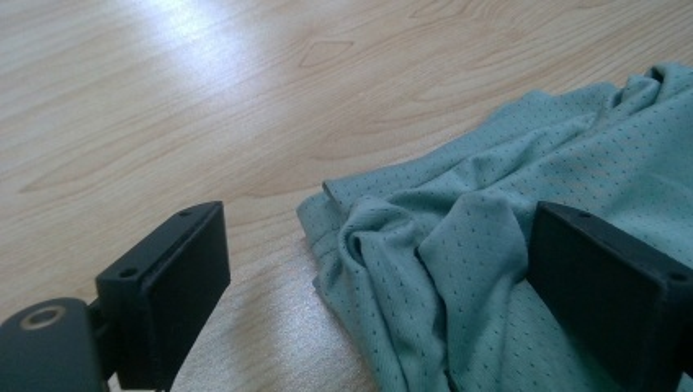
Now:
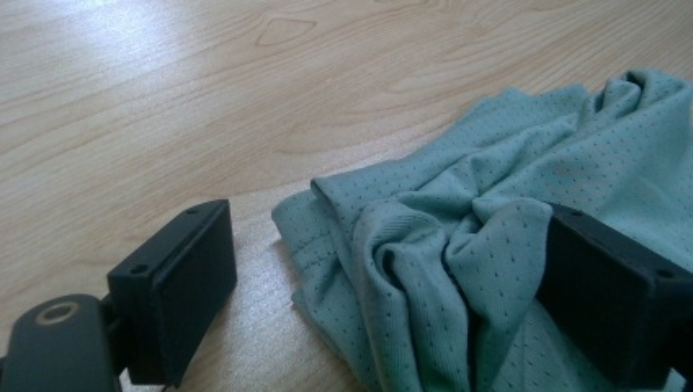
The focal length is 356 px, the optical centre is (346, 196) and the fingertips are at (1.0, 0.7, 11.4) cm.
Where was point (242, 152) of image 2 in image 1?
[282, 159]
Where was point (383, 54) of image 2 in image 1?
[414, 66]
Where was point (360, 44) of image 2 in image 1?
[393, 59]
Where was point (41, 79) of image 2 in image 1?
[137, 106]
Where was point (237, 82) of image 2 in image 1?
[282, 100]
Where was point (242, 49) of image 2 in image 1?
[287, 71]
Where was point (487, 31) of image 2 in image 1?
[524, 35]
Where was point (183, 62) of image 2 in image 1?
[239, 86]
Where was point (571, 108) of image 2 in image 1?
[595, 107]
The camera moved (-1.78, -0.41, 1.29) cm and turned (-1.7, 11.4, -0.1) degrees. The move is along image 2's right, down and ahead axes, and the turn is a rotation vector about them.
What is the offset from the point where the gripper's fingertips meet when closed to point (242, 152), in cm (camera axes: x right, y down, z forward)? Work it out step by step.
Same point in image 1: (282, 159)
Lens distortion: small
Corrected for the turn = (282, 159) rotated by (1.7, -11.4, 0.1) degrees = (205, 146)
Disparity in x = 205 − 242 = -37 px
Pixels from centre = 205 − 346 = -141 px
Depth = (focal length × move right − pixels from centre × move ahead) ÷ disparity = (356 × (-1.78) − (-141) × 1.29) ÷ (-37) = (-633.68 − (-181.89)) ÷ (-37) = -451.79 ÷ (-37) = 12.2 cm
Right of the camera = (x − centre x) × depth ÷ focal length = (242 − 346) × 12.2 ÷ 356 = -3.6 cm
Down from the camera = (y − centre y) × depth ÷ focal length = (152 − 196) × 12.2 ÷ 356 = -1.5 cm
From the fingertips = (right, down, depth) − fingertips = (-3.6, -1.5, 12.2) − (1.0, 0.7, 11.4) = (-4.6, -2.2, 0.8) cm
Between the fingers? no
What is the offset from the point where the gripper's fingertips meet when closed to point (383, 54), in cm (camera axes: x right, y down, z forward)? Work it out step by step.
Same point in image 1: (414, 66)
Lens distortion: small
Corrected for the turn = (414, 66) rotated by (1.7, -11.4, 0.1) degrees = (343, 56)
Disparity in x = 343 − 383 = -40 px
Pixels from centre = 343 − 346 = -3 px
Depth = (focal length × move right − pixels from centre × move ahead) ÷ disparity = (356 × (-1.78) − (-3) × 1.29) ÷ (-40) = (-633.68 − (-3.87)) ÷ (-40) = -629.81 ÷ (-40) = 15.7 cm
Right of the camera = (x − centre x) × depth ÷ focal length = (383 − 346) × 15.7 ÷ 356 = 1.6 cm
Down from the camera = (y − centre y) × depth ÷ focal length = (54 − 196) × 15.7 ÷ 356 = -6.3 cm
From the fingertips = (right, down, depth) − fingertips = (1.6, -6.3, 15.7) − (1.0, 0.7, 11.4) = (0.6, -7.0, 4.3) cm
Between the fingers? no
